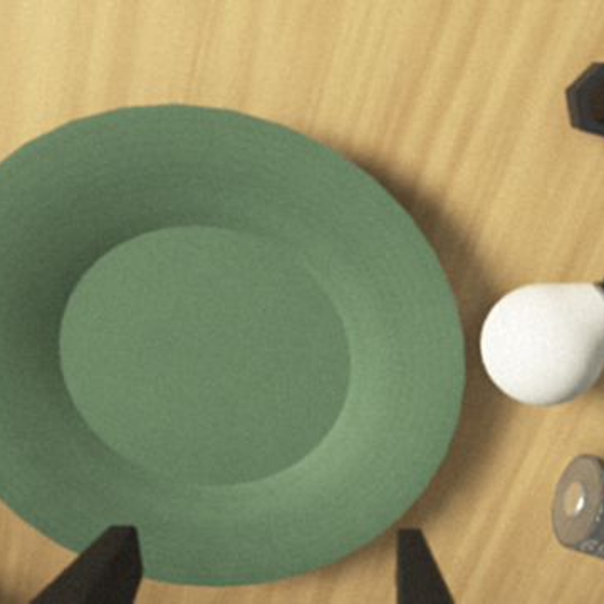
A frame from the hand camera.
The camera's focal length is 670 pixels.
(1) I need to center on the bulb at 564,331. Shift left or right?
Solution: right
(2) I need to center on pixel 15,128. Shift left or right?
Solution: left
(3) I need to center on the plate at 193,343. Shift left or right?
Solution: left
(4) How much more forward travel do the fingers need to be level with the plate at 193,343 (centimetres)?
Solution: 9.8 cm
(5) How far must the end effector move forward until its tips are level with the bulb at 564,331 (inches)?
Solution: 2.8 in
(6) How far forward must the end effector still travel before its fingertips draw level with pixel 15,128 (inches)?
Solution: 4.1 in
